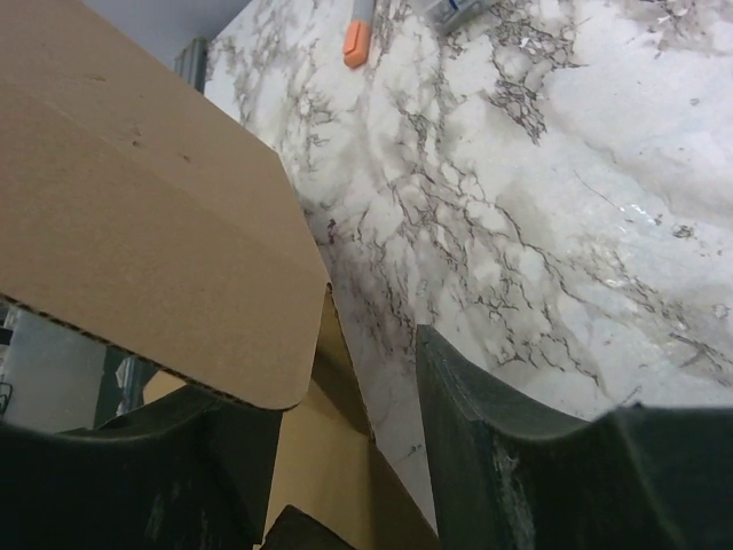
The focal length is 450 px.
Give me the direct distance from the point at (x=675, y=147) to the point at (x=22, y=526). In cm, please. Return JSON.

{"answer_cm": 28.3}

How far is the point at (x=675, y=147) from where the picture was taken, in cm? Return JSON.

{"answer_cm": 23.0}

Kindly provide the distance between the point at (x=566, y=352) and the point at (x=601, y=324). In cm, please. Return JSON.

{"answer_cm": 2.2}

